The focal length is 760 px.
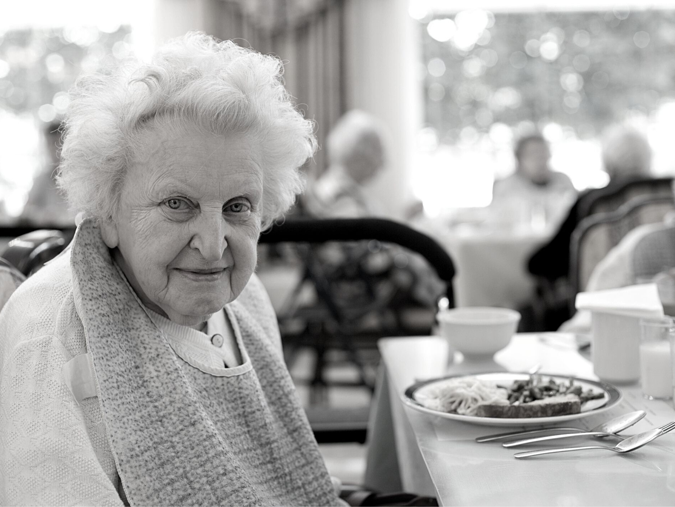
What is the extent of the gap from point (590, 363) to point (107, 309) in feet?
3.01

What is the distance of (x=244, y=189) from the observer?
1057mm

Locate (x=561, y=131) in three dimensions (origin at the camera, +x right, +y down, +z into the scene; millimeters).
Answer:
(1914, -1044, 6540)

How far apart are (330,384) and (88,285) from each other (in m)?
2.96

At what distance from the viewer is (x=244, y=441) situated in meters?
1.11

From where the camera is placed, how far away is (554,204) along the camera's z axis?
4.81 m

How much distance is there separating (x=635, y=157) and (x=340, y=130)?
1760mm

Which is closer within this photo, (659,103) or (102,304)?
(102,304)

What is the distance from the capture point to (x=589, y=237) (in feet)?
8.42

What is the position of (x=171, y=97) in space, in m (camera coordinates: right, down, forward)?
(-0.22, -0.21, 1.01)

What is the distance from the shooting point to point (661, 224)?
2.12 m

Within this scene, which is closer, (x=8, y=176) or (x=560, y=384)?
(x=560, y=384)

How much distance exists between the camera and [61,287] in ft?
3.24

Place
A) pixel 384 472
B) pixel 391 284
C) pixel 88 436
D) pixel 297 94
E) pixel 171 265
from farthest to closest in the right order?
pixel 297 94
pixel 391 284
pixel 384 472
pixel 171 265
pixel 88 436

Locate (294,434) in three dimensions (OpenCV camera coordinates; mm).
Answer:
(-67, 284, 1194)

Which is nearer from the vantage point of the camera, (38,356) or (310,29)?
(38,356)

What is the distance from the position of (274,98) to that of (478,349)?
621 mm

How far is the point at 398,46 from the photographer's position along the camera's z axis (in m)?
6.18

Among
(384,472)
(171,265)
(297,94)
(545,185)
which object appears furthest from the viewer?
(297,94)

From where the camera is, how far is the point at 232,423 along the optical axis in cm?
109

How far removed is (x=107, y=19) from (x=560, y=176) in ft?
13.1

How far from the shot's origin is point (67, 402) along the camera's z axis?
0.88 metres

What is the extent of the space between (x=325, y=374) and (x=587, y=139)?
3609 mm
